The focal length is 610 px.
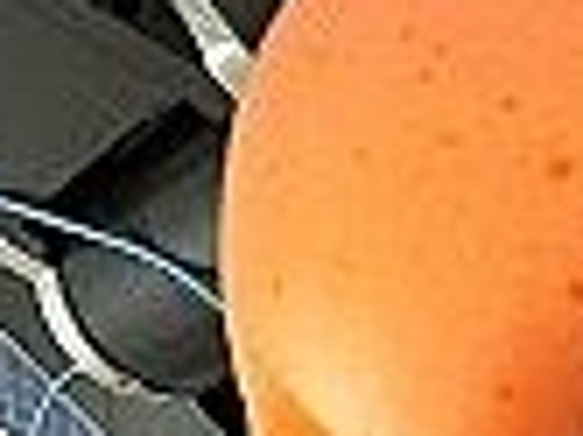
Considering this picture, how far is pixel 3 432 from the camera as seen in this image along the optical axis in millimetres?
1209

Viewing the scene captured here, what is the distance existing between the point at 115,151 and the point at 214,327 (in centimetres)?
8.1

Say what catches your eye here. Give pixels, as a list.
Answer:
- orange sponge [523, 242]
- blue cable [45, 221]

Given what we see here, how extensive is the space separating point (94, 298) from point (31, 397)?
3.215ft

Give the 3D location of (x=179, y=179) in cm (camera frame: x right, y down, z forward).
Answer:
(-4.2, -1.4, 23.9)

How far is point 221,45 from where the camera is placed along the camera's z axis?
0.20m

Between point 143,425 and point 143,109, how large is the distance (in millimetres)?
268

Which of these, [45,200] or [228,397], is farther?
[228,397]

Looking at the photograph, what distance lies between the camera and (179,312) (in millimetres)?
256

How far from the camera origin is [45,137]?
23.0 cm

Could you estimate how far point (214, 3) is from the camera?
19.4cm

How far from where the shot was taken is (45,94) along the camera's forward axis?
0.22 meters

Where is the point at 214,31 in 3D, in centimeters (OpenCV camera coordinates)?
(-2.3, -5.7, 19.6)

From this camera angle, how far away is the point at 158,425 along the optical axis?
0.40 meters

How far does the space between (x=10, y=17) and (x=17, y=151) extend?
5.2cm

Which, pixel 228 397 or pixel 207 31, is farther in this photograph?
pixel 228 397

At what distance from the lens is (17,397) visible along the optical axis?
115.3cm

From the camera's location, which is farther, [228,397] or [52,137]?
[228,397]
